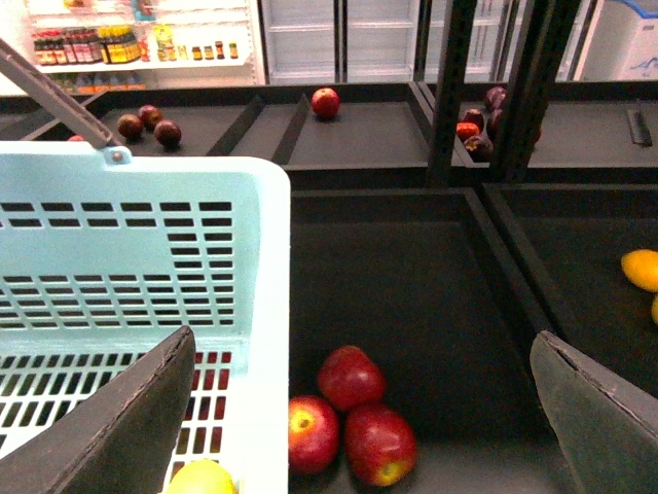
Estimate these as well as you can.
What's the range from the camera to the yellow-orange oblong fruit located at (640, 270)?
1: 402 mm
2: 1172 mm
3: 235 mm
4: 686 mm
4
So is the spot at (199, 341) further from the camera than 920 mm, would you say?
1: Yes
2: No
2
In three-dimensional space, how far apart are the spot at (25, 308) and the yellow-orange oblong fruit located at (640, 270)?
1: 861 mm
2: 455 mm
1
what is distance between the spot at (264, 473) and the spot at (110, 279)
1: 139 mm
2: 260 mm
2
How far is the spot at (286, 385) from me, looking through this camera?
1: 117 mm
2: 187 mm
2
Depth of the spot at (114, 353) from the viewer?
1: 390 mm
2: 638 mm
1
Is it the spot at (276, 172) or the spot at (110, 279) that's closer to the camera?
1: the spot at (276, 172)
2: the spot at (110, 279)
1
